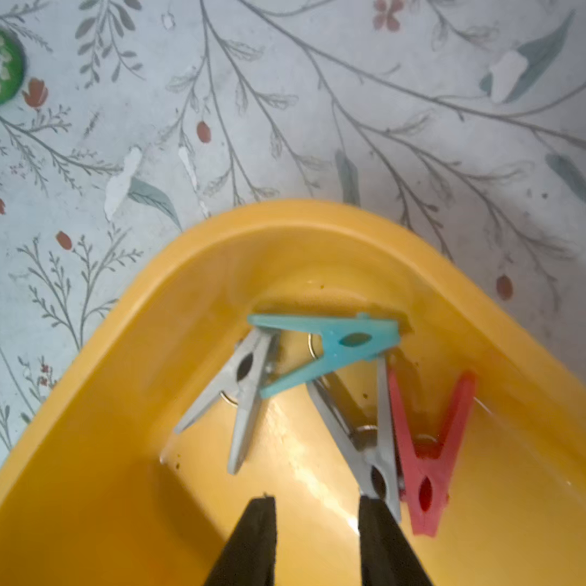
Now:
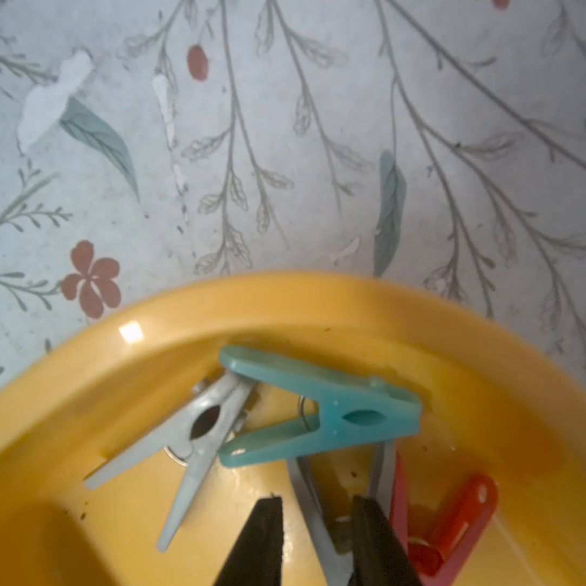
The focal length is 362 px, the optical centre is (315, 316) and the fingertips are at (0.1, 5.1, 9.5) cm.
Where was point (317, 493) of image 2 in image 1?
[338, 413]
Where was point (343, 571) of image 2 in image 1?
[365, 466]
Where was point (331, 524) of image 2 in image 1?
[353, 433]
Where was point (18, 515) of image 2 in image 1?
[133, 467]
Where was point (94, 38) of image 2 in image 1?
[140, 137]
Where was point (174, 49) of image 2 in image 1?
[188, 128]
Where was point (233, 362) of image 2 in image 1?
[255, 318]
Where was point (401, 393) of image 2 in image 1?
[382, 318]
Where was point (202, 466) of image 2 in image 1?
[248, 400]
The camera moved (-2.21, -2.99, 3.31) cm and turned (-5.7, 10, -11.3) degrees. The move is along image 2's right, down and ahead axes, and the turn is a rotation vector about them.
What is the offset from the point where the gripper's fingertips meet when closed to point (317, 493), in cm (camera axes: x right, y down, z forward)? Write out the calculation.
Same point in image 1: (338, 413)
Lens distortion: small
With the camera's turn undone = (338, 413) rotated by (5.7, -10, 11.3) degrees = (259, 372)
Shift in y = 372 - 493 = -121 px
Pixels from centre = 372 - 316 = 56 px
Depth = (focal length * move down - pixels from centre * move ahead) / shift = (362 * (-2.99) - 56 * 3.31) / (-121) = (-1082.38 - 185.36) / (-121) = -1267.74 / (-121) = 10.5 cm
Right of the camera: about 0.0 cm
Down from the camera: about 4.8 cm
From the fingertips = (right, down, depth) - fingertips = (0.0, 4.8, 10.5) - (0.1, 5.1, 9.5) = (-0.1, -0.3, 1.0) cm
Between the fingers? maybe
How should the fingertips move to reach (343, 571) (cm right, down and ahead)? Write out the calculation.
Same point in image 1: (365, 466)
Lens distortion: small
With the camera's turn undone = (365, 466) rotated by (5.7, -10, 11.3) degrees = (275, 426)
Shift in y = 426 - 571 = -145 px
Pixels from centre = 426 - 316 = 110 px
Depth = (focal length * move down - pixels from centre * move ahead) / shift = (362 * (-2.99) - 110 * 3.31) / (-145) = (-1082.38 - 364.1) / (-145) = -1446.48 / (-145) = 10.0 cm
Right of the camera: about 0.8 cm
Down from the camera: about 6.6 cm
From the fingertips = (right, down, depth) - fingertips = (0.8, 6.6, 10.0) - (0.1, 5.1, 9.5) = (0.7, 1.5, 0.5) cm
Between the fingers? maybe
